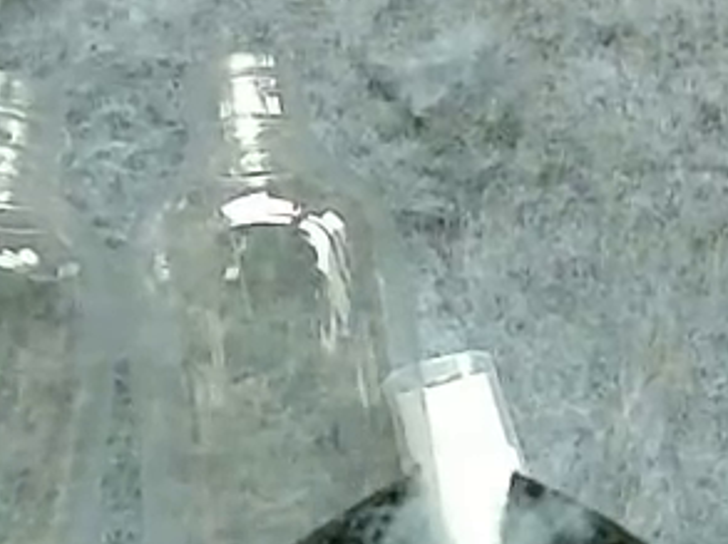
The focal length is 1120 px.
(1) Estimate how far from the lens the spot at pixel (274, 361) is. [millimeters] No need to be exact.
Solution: 189 mm
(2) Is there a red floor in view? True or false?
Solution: False
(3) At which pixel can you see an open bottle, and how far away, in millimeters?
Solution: (274, 311), 191 mm
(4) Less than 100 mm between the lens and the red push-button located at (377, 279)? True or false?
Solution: Not visible
